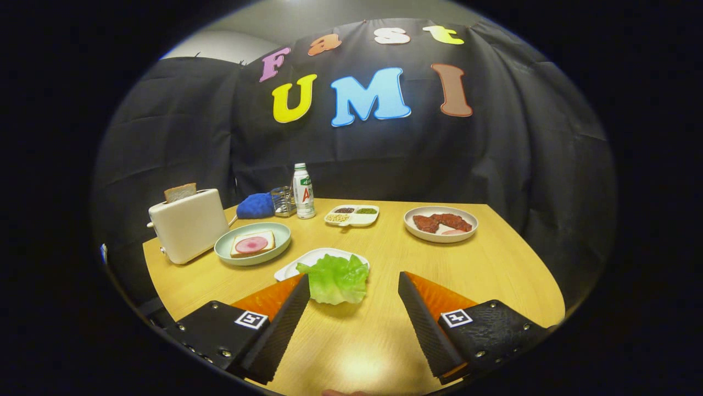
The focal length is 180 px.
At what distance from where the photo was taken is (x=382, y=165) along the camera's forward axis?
652 mm

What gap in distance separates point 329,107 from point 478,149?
59.4cm

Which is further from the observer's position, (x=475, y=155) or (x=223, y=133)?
(x=223, y=133)

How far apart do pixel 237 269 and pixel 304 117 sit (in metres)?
0.64

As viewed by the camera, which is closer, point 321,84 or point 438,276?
point 438,276

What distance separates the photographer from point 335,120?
1.959ft

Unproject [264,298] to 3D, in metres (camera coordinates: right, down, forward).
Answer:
(-0.059, 0.068, 0.088)

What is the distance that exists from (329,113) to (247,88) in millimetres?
498

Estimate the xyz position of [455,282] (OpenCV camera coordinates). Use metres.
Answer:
(0.150, 0.135, 0.220)

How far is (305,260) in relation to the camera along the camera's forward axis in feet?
0.95

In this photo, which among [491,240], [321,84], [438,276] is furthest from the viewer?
[321,84]

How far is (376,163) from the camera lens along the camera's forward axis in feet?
2.14

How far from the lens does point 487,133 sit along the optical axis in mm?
498

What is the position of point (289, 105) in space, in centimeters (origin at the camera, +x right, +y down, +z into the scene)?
(-28.0, -47.2, 59.6)

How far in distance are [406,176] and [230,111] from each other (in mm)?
948

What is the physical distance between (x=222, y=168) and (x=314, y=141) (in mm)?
634

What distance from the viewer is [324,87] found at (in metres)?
0.53

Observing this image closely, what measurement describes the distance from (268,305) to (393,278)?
211 millimetres

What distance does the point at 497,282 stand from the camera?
0.19m

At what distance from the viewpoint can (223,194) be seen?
2.904 feet

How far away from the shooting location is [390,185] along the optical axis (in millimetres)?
679

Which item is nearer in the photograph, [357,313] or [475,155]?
[357,313]

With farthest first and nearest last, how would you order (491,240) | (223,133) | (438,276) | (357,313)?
(223,133) → (491,240) → (438,276) → (357,313)
